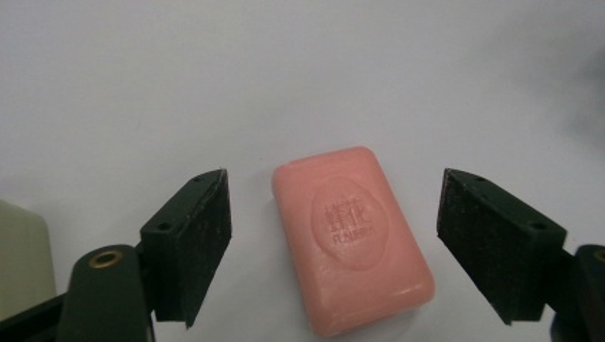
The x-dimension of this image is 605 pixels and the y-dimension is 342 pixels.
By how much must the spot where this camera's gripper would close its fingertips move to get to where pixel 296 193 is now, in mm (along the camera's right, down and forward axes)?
(-13, 2, 25)

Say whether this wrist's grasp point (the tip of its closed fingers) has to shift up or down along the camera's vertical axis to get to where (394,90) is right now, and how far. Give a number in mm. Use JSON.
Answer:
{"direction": "up", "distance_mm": 63}

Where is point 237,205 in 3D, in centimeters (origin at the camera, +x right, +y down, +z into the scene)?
(-3.5, 1.8, 16.5)

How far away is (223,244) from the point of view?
8.9 centimetres

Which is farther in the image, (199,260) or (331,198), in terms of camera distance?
(331,198)

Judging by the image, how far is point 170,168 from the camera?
176mm

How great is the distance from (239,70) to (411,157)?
0.431 feet

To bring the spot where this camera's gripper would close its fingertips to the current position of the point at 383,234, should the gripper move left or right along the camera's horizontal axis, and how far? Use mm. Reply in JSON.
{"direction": "right", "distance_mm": 24}

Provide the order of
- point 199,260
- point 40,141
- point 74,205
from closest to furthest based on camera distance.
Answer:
1. point 199,260
2. point 74,205
3. point 40,141

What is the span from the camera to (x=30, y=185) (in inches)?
6.66

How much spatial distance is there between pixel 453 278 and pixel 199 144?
0.507 feet

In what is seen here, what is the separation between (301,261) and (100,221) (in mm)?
110

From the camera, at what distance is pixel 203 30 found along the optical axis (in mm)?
241

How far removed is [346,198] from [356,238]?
0.018 metres

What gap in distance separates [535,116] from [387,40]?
0.115 meters

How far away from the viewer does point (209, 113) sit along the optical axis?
0.649 feet

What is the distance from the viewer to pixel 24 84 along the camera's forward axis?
208 mm

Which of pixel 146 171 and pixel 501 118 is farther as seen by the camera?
pixel 501 118

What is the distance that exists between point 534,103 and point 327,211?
0.176 metres

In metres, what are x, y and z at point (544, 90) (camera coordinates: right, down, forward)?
(0.169, -0.057, 0.214)

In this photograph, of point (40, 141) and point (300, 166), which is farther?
point (40, 141)

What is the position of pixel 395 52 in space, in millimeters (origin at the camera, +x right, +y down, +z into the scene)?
(70, -90, 232)

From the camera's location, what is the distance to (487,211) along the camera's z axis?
0.251 ft

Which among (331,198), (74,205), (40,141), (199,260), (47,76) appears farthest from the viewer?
(47,76)

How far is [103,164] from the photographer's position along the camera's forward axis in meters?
0.177

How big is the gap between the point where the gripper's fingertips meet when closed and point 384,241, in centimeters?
3.6

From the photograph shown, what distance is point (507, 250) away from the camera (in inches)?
2.80
